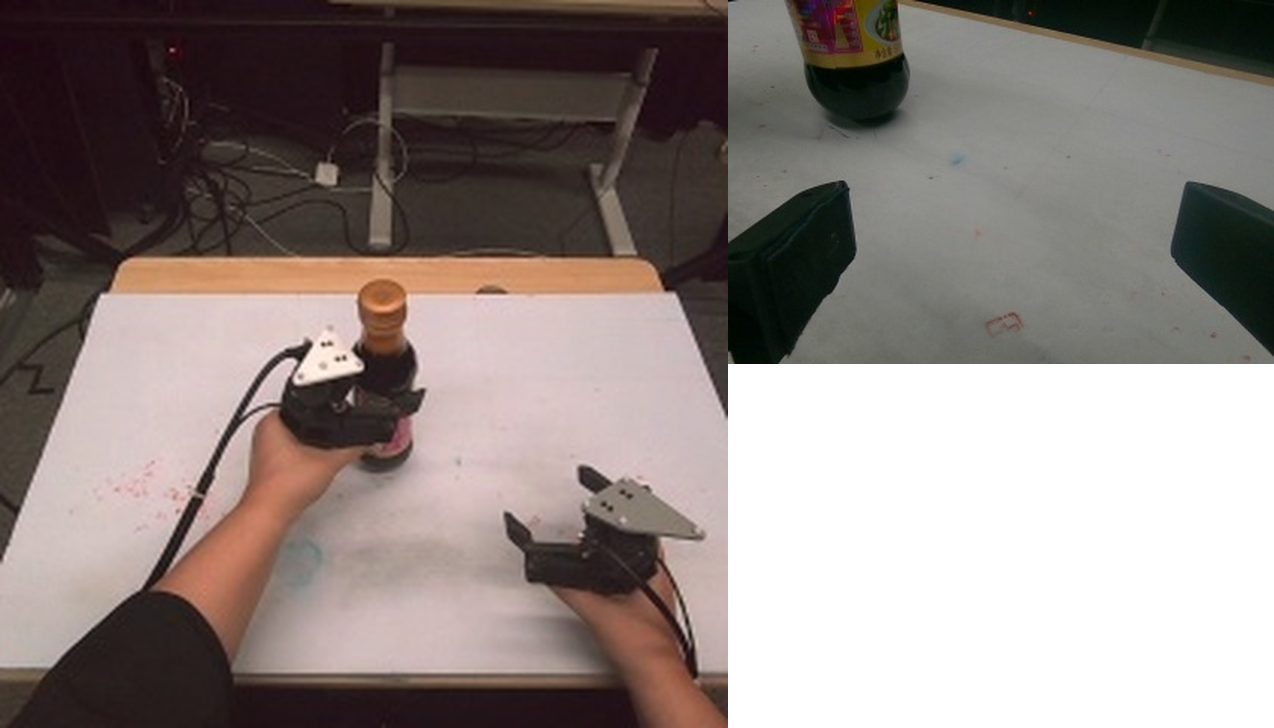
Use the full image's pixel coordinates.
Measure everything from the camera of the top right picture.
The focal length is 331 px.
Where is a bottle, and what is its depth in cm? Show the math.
Location: (860, 79)
Opposite edges: (804, 65), (901, 48)
Size in pixels = √((901 - 804)² + (65 - 48)²) = 98 px
Real size ≈ 5.9 cm
Depth = focal length · real size / size in pixels = 331 · 5.9 / 98 = 19.9 cm
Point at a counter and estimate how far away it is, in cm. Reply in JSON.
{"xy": [1089, 152], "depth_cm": 22.1}
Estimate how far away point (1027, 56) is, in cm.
35.1
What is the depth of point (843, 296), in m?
0.132
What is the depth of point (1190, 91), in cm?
31.1
